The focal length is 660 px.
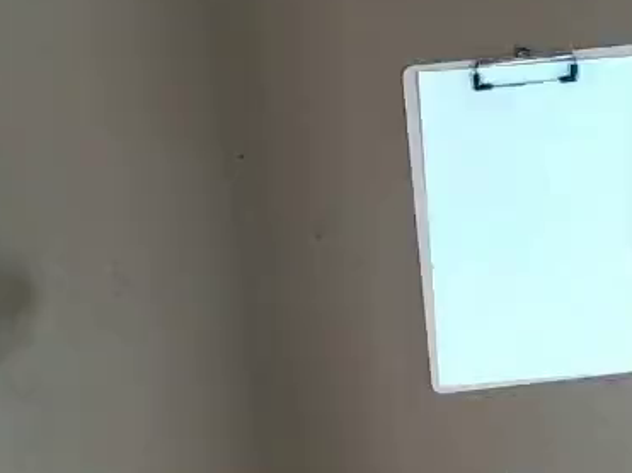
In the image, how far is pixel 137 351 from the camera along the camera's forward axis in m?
0.631

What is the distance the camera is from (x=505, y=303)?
0.611 m

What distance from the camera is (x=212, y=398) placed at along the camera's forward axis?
632mm

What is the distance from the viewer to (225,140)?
61.0 centimetres

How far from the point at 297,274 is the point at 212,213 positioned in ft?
0.318

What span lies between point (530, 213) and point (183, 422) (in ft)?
1.259

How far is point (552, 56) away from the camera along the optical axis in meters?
0.590

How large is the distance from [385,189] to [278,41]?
165mm

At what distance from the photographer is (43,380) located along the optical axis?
0.636 meters

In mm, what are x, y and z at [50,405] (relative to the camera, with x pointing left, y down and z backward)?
(253, 162, -638)

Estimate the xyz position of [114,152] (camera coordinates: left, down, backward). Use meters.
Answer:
(0.183, -0.077, -0.615)

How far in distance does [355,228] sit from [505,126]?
0.166 metres

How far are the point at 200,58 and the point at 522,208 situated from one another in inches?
12.75

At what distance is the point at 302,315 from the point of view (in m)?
0.622

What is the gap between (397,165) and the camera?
60.6 centimetres

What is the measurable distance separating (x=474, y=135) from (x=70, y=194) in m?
0.374

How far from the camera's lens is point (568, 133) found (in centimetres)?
59.2

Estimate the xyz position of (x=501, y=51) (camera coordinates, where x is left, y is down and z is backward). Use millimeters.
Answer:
(-169, -168, -593)
